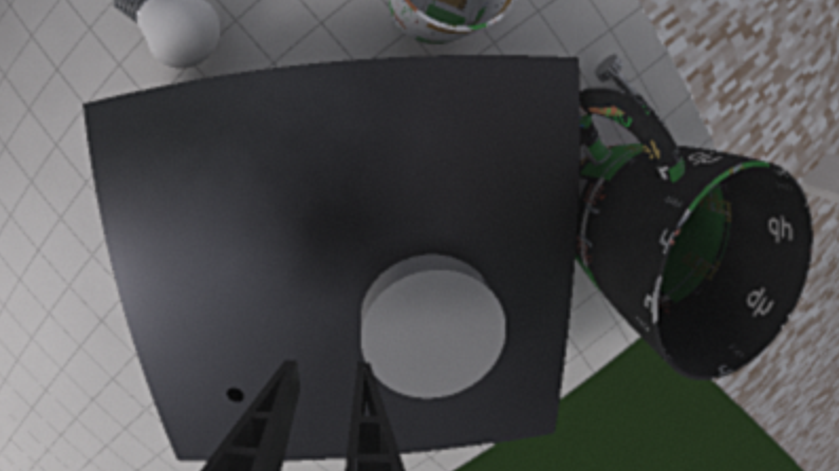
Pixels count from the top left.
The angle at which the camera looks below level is 72 deg.
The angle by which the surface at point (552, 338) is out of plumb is 90 deg.
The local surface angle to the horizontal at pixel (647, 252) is 89 deg.
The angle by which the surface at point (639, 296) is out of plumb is 1 deg.
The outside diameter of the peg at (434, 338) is 0.05 m.
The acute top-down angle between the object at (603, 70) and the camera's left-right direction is 39 deg.
